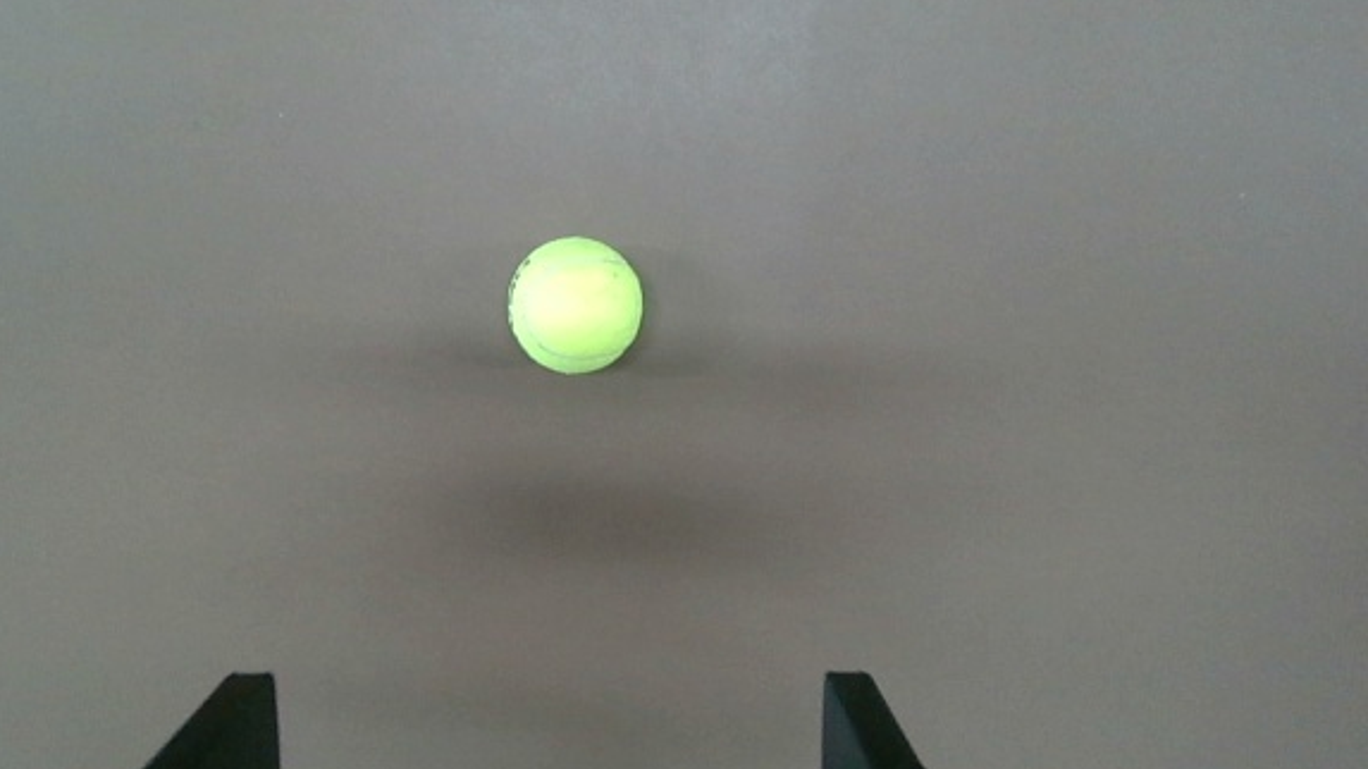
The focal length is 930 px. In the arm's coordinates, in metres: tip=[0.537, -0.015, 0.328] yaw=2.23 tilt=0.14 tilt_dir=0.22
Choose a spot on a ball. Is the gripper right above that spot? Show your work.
Ball: pixel (571, 302)
Spot straight below the gripper: (625, 337)
Error right in the picture: about -0.025 m
Error up in the picture: about 0.020 m
Picture right, in the arm's axes = (cos(yaw), sin(yaw)) = (cos(2.23), sin(2.23)) = (-0.612, 0.790)
Picture up, in the arm's axes = (-sin(yaw), cos(yaw)) = (-0.790, -0.612)
Move = error right * picture right + error up * picture up = -0.025 * (-0.612, 0.790) + 0.020 * (-0.790, -0.612) = (-0.001, -0.032) m
New position = tip + move = (0.537, -0.015) + (-0.001, -0.032) = (0.536, -0.047) m
Distance to move = sqrt((-0.001)^2 + (-0.032)^2) = 0.032 m
Lined up (within 0.02 m)? 0.032 >= 0.02, so no
